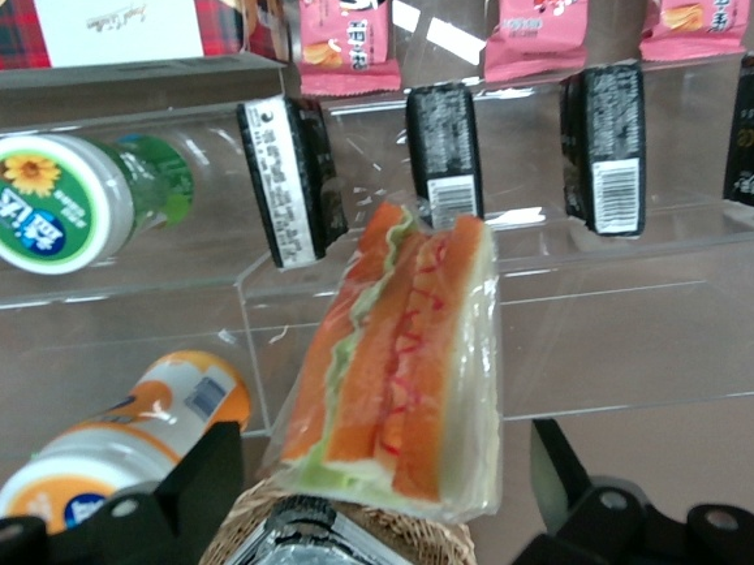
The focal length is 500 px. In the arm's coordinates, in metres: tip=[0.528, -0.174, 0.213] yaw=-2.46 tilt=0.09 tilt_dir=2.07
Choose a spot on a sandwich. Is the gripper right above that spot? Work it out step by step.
Sandwich: at (403, 358)
Spot straight below the gripper: (390, 425)
Error right in the image ≈ 0.005 m
Error up in the image ≈ 0.025 m
Image right, in the arm's axes = (cos(yaw), sin(yaw)) = (cos(-2.46), sin(-2.46)) = (-0.777, -0.630)
Image up, in the arm's axes = (-sin(yaw), cos(yaw)) = (0.630, -0.777)
Move = error right * image right + error up * image up = 0.005 * (-0.777, -0.630) + 0.025 * (0.630, -0.777) = (0.012, -0.023) m
Goal = tip + move = (0.528, -0.174) + (0.012, -0.023) = (0.540, -0.197) m
Distance to move = sqrt(0.012^2 + (-0.023)^2) = 0.026 m
Lined up (within 0.02 m)? 0.026 >= 0.02, so no
